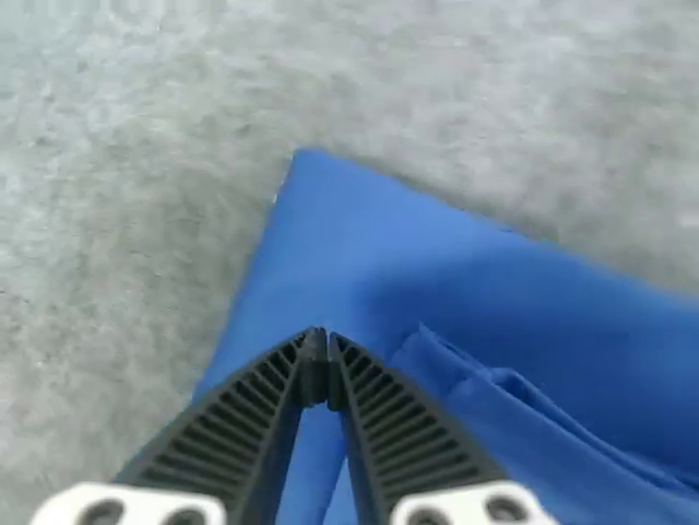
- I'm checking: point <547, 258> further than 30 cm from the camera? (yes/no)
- No
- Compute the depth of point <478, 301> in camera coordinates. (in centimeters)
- Somewhere near 18 cm.
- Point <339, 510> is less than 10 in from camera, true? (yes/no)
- Yes
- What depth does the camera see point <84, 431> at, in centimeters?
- Approximately 18 cm.
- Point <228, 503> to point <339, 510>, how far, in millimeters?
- About 114 mm.
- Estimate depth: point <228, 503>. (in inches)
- Estimated at 3 in.
